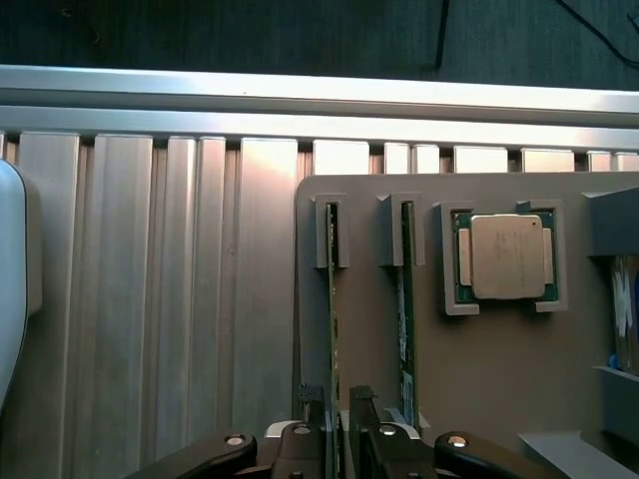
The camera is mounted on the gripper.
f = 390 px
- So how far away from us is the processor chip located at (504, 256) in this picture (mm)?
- About 198 mm.
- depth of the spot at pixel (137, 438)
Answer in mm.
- Somewhere near 205 mm.
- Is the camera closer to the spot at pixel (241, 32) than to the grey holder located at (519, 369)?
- no
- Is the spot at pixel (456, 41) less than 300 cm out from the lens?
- yes
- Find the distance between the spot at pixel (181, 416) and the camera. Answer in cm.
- About 20.7 cm from the camera.
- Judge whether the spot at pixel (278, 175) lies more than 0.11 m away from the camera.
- yes
